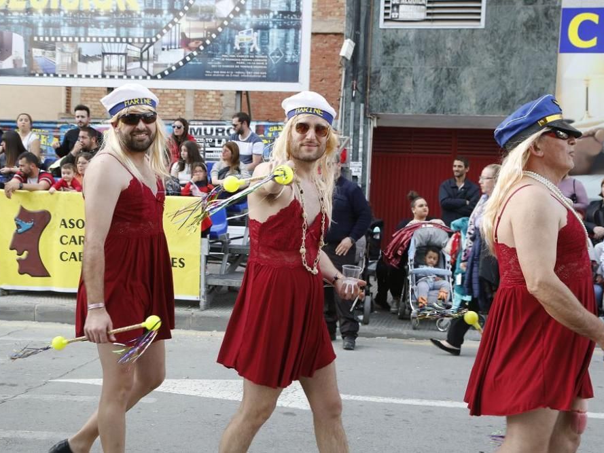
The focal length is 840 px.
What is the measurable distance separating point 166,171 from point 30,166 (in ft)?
22.1

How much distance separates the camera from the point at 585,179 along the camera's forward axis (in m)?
12.7

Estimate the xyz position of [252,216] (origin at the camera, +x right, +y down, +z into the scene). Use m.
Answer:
(-0.23, -0.05, 3.92)

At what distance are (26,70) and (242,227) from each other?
478 centimetres

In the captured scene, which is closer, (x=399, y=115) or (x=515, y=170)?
(x=515, y=170)

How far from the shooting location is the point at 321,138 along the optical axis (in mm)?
4048

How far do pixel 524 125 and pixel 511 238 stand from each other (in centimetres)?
48

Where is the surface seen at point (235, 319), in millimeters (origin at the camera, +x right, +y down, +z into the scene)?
(-315, 440, 3971)

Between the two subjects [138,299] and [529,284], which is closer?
[529,284]

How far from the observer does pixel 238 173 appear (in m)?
11.1

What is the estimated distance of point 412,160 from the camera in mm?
14817

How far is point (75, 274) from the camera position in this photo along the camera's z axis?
10.1 meters

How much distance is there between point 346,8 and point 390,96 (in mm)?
1527

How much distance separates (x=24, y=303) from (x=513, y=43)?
8.02 metres

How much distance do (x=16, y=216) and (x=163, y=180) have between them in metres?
6.30

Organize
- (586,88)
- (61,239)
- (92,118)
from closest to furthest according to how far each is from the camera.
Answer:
(61,239)
(586,88)
(92,118)

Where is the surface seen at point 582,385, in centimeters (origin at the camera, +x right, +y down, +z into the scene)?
(116, 65, 347)

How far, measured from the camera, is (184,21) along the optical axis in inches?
523

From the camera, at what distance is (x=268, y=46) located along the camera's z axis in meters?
13.0

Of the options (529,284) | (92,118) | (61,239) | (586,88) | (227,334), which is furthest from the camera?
(92,118)

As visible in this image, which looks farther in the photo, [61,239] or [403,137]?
[403,137]

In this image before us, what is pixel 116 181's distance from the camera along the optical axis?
3909 mm

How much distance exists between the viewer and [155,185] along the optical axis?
4249 millimetres
